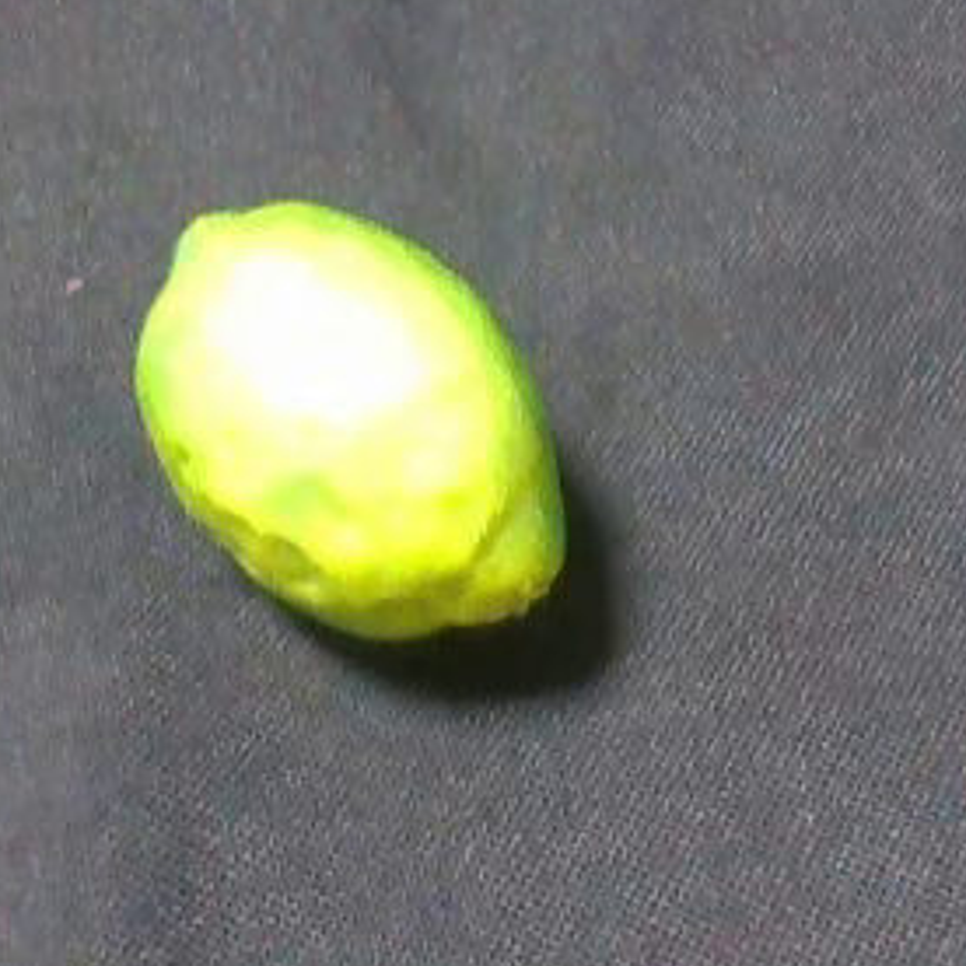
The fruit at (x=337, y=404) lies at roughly 35 centimetres from the camera.
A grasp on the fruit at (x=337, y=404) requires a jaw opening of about 6 centimetres.
